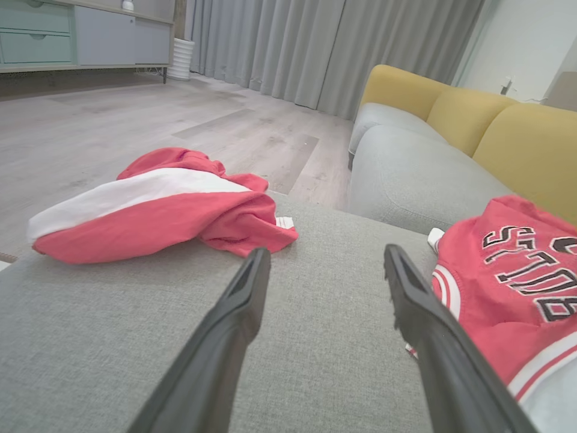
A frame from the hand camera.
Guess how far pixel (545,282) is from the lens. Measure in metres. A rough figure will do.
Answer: roughly 0.25 m
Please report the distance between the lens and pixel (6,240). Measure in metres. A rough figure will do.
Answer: roughly 0.80 m
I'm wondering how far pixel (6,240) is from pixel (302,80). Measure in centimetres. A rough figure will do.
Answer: roughly 336 cm
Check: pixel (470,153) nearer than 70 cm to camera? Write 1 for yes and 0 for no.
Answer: 0
